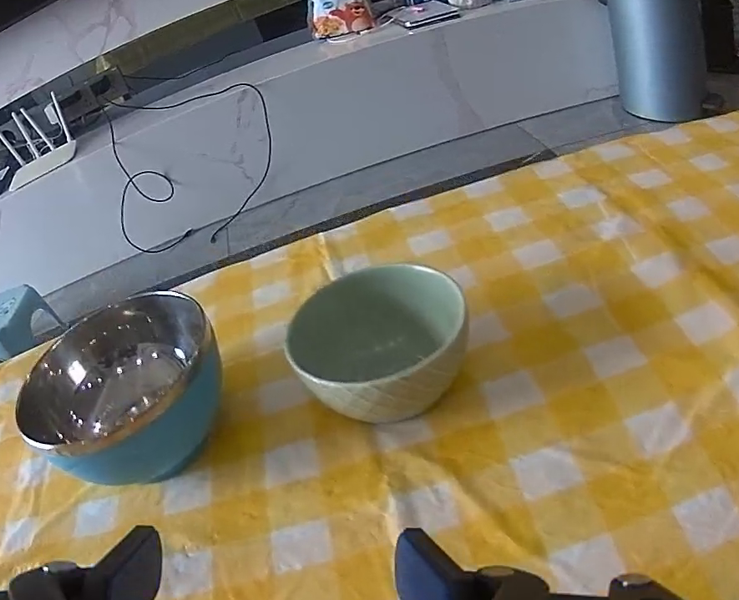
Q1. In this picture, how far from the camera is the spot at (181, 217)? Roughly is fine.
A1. 1.45 meters

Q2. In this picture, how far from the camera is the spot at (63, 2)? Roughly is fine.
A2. 1.32 meters

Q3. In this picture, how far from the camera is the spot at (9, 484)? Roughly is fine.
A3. 0.36 meters

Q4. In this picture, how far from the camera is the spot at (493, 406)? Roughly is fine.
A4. 0.32 meters

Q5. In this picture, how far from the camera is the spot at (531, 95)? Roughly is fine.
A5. 1.48 meters

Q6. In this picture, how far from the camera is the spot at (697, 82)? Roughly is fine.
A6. 1.29 meters

